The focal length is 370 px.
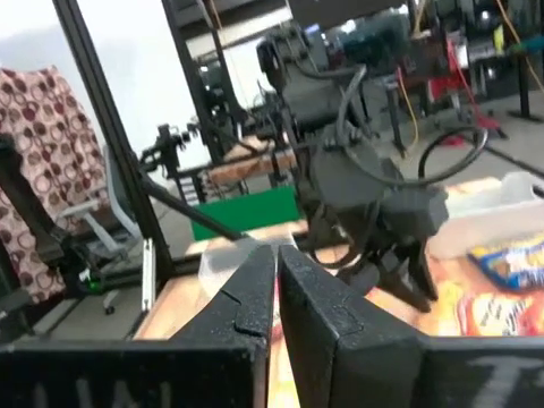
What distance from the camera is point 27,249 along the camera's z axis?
74.13 inches

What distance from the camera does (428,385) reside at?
0.038m

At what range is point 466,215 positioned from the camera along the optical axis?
524mm

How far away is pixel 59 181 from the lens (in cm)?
206.4

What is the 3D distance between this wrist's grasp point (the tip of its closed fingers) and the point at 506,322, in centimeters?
40.3

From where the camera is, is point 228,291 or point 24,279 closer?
point 228,291

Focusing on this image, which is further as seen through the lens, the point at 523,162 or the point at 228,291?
the point at 523,162

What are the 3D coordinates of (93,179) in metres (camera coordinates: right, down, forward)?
(-1.120, -0.153, 2.235)

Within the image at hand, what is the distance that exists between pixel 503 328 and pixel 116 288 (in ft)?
2.273

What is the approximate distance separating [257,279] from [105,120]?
70.7 centimetres

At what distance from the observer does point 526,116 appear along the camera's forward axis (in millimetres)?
3264

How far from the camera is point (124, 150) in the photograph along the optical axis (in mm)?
696

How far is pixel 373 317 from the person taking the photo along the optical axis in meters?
0.066

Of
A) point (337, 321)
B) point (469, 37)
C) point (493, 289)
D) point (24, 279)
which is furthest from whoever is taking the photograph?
point (469, 37)

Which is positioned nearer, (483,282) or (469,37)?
(483,282)

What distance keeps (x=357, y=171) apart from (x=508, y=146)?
300.0cm

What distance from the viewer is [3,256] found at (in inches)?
73.93

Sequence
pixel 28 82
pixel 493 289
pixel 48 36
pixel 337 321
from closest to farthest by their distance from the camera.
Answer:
pixel 337 321
pixel 493 289
pixel 28 82
pixel 48 36

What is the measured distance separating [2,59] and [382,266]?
117.75 inches

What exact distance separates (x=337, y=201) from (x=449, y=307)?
0.240 meters

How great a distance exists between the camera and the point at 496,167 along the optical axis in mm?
2557

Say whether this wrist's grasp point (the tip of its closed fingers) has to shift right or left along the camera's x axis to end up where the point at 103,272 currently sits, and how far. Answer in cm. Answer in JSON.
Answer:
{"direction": "left", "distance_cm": 37.9}

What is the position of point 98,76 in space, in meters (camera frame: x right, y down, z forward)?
(-0.326, -0.239, 0.666)

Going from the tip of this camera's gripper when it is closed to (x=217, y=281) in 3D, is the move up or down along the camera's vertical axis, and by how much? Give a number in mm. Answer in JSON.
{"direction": "down", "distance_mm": 118}

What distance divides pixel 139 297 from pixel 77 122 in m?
1.917

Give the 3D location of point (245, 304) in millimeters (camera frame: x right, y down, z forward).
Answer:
(-5, 19, 69)

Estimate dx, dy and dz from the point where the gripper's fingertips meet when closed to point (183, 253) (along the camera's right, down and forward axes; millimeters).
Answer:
(-204, 92, 709)
